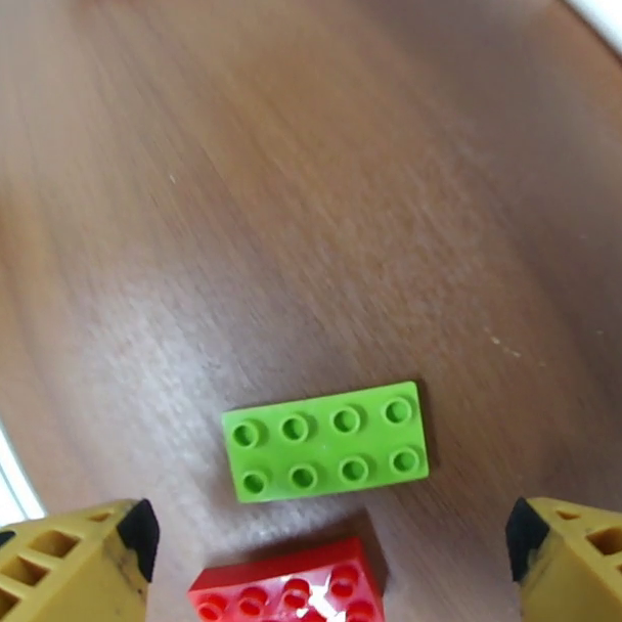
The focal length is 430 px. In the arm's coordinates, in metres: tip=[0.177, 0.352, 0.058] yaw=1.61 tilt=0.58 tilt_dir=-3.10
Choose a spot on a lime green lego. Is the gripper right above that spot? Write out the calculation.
Lime green lego: pixel (325, 440)
Going straight down, the gripper lands at: (351, 484)
Gap right in the picture ≈ -0.008 m
Gap up in the picture ≈ 0.014 m
Picture right, in the arm's axes = (cos(yaw), sin(yaw)) = (cos(1.61), sin(1.61)) = (-0.039, 0.999)
Picture up, in the arm's axes = (-sin(yaw), cos(yaw)) = (-0.999, -0.039)
Move = gap right × picture right + gap up × picture up = -0.008 × (-0.039, 0.999) + 0.014 × (-0.999, -0.039) = (-0.014, -0.009) m
Target = tip + move = (0.177, 0.352) + (-0.014, -0.009) = (0.163, 0.343) m
Length of the move = √((-0.014)² + (-0.009)²) = 0.017 m
Lined up (within 0.02 m)? 0.017 < 0.02, so yes
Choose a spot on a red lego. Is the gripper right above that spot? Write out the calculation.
Red lego: pixel (292, 591)
Going straight down, the gripper lands at: (351, 484)
Gap right in the picture ≈ -0.019 m
Gap up in the picture ≈ -0.036 m
Picture right, in the arm's axes = (cos(yaw), sin(yaw)) = (cos(1.61), sin(1.61)) = (-0.039, 0.999)
Picture up, in the arm's axes = (-sin(yaw), cos(yaw)) = (-0.999, -0.039)
Move = gap right × picture right + gap up × picture up = -0.019 × (-0.039, 0.999) + (-0.036) × (-0.999, -0.039) = (0.037, -0.018) m
Target = tip + move = (0.177, 0.352) + (0.037, -0.018) = (0.214, 0.334) m
Length of the move = √(0.037² + (-0.018)²) = 0.041 m
Lined up (within 0.02 m)? 0.041 ≥ 0.02, so no
